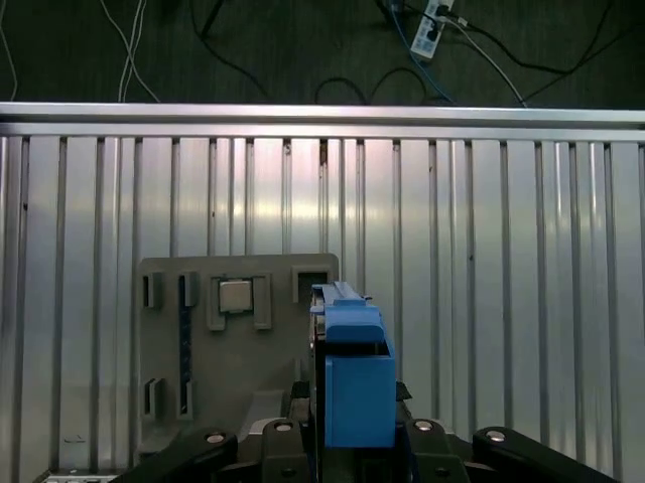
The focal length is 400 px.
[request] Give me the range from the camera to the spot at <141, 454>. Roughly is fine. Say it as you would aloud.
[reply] Three hundred seventy-four millimetres.
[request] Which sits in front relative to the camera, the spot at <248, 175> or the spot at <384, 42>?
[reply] The spot at <248, 175>.
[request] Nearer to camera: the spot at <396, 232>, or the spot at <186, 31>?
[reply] The spot at <396, 232>.
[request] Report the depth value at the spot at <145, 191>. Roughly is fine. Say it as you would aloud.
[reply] Four hundred twenty-seven millimetres.
